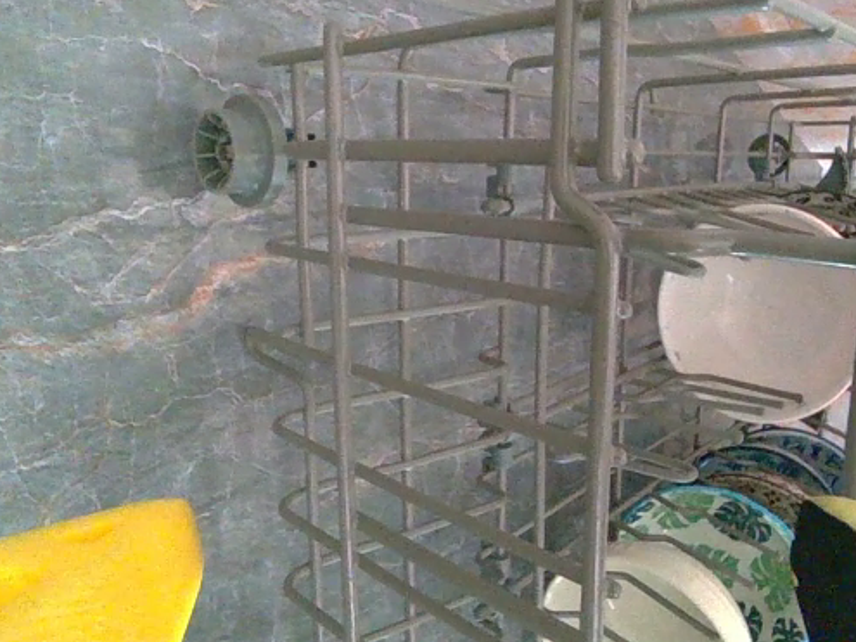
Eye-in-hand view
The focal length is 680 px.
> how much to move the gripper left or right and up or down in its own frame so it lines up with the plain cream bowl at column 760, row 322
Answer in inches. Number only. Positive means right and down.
5.9, 4.5
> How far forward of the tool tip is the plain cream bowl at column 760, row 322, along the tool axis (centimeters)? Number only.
26.8
